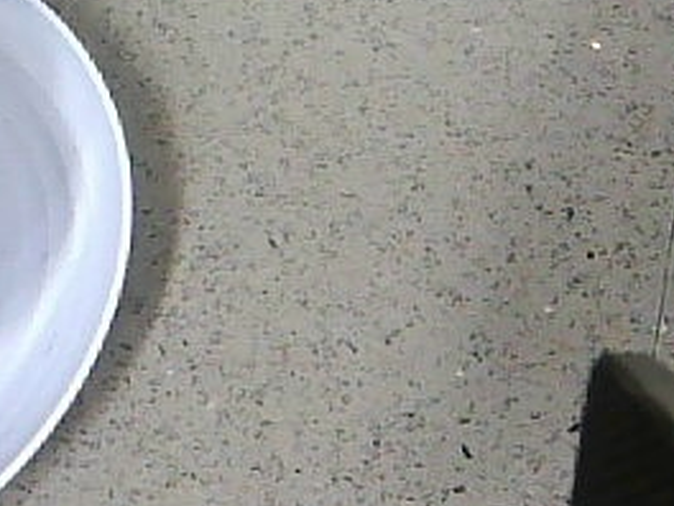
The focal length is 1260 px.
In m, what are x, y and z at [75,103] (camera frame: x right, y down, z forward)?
(-0.085, -0.049, 0.408)

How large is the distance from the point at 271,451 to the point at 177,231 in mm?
79

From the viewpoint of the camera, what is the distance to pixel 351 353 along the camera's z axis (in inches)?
15.76

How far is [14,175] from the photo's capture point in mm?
414

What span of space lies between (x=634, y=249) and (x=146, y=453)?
0.546 ft

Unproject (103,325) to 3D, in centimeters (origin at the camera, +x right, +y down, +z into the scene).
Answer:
(-6.8, 2.1, 37.2)

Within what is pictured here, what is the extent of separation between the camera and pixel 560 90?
1.435ft

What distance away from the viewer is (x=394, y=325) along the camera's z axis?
404 mm

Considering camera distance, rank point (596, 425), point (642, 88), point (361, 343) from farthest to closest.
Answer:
point (642, 88) → point (361, 343) → point (596, 425)

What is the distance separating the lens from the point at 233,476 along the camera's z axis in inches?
15.17

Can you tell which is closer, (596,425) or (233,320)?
(596,425)

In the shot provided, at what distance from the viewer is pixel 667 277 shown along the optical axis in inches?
16.20

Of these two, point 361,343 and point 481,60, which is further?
point 481,60

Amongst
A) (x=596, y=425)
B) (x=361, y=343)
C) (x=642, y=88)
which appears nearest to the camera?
(x=596, y=425)

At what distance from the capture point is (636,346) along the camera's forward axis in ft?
1.320

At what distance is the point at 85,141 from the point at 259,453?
0.370 ft

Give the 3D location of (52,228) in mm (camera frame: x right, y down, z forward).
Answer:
(-92, -8, 407)

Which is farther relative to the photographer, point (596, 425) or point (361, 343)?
point (361, 343)

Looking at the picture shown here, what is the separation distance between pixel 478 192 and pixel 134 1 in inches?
5.62

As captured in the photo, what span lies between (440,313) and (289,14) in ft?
0.404

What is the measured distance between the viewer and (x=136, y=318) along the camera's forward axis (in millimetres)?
404

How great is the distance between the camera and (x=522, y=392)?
0.396 m

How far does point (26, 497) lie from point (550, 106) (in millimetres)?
212
